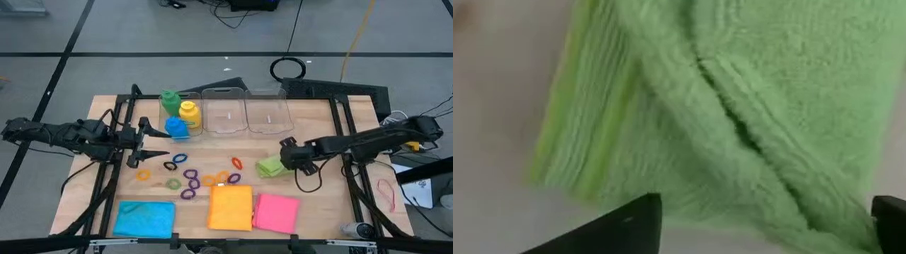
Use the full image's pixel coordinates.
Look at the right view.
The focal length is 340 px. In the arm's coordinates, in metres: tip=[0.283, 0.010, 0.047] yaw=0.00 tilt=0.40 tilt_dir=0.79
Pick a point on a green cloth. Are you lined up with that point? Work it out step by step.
Green cloth: at (741, 102)
Where the gripper would land: (763, 213)
Error right in the picture ~ -0.009 m
Error up in the picture ~ 0.035 m
Picture right, in the arm's axes = (cos(yaw), sin(yaw)) = (cos(0.00), sin(0.00)) = (1.000, 0.000)
Picture up, in the arm's axes = (-sin(yaw), cos(yaw)) = (0.000, 1.000)
Move = error right * picture right + error up * picture up = -0.009 * (1.000, 0.000) + 0.035 * (0.000, 1.000) = (-0.009, 0.035) m
Goal = tip + move = (0.283, 0.010) + (-0.009, 0.035) = (0.274, 0.045) m
Length of the move = sqrt((-0.009)**2 + 0.035**2) = 0.036 m
Lined up (within 0.02 m)? 0.036 >= 0.02, so no
